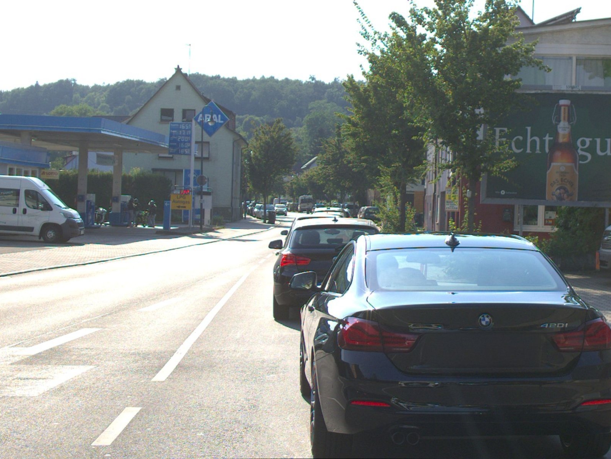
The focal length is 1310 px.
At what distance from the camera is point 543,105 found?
3092 cm

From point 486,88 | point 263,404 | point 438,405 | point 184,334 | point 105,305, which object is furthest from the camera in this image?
point 486,88

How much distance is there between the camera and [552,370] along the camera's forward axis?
6971 mm

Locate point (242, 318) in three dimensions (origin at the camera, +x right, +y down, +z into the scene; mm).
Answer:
(-903, 1255, 18687)

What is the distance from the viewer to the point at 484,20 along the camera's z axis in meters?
29.8

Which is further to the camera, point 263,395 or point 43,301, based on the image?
point 43,301

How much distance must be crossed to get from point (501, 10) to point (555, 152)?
179 inches

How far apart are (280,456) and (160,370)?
16.0 feet

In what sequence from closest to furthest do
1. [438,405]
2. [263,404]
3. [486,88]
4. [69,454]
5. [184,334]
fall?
[438,405] < [69,454] < [263,404] < [184,334] < [486,88]

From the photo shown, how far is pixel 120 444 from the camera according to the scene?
28.3 feet

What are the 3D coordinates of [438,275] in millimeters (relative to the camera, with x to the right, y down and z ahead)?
(977, 335, 9581)

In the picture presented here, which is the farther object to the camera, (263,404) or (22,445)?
(263,404)

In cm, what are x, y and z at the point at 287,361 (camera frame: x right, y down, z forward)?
(-19, 135, 1355)

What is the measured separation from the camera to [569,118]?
101ft

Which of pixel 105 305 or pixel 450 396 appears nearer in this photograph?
pixel 450 396

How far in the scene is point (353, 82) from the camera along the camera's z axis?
4797 cm

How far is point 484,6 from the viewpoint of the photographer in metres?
28.0

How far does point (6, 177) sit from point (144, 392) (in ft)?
129

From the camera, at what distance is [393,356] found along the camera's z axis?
6.97 meters

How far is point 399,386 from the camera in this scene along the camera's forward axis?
22.4ft

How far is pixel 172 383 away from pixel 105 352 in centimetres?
269

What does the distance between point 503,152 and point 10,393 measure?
21.4 m

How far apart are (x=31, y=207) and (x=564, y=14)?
21206mm
